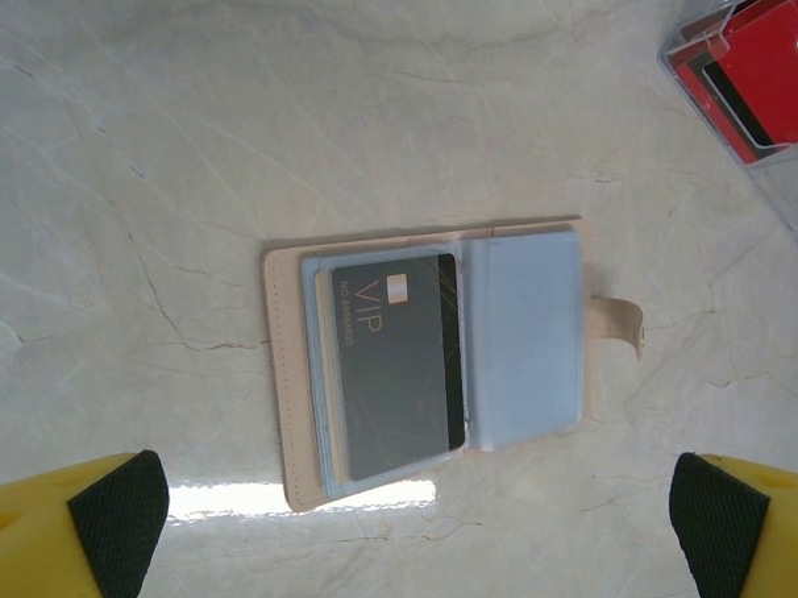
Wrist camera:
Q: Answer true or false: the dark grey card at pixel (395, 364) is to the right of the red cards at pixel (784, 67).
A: false
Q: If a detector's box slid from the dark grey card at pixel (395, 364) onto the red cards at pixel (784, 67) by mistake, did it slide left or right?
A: right
